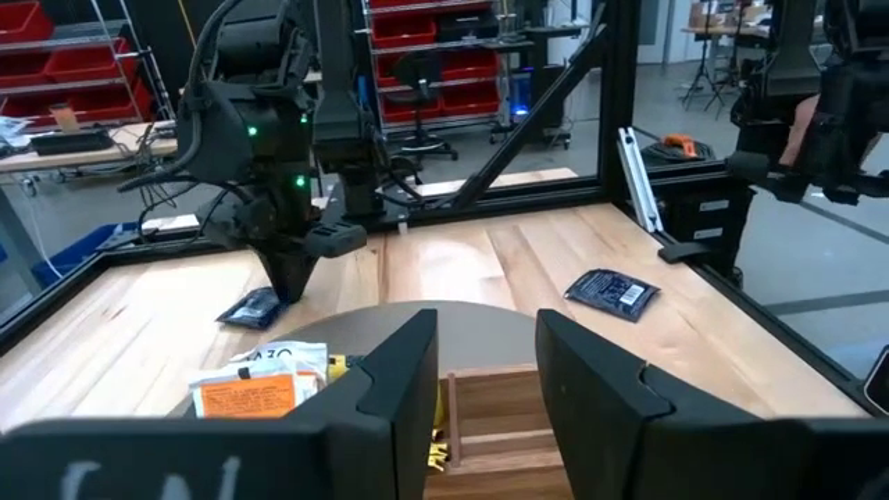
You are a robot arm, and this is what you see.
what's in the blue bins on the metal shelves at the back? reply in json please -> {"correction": "the bins on the metal shelves are red, not blue", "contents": "can't be made out from here"}
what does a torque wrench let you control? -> how tightly a bolt is turned
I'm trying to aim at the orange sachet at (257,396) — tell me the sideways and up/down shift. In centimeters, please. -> left by 12.2, then down by 11.2
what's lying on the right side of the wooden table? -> it's a dark packet with a white barcode label on it.
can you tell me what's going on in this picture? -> a robot workspace with a wooden tabletop, black robot arms, a few packets and a wooden tray, with shelves in the room behind.
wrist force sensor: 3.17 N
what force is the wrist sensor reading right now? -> the wrist sensor reads 3.17 N.
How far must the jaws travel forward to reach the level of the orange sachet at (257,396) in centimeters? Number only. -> 12.0
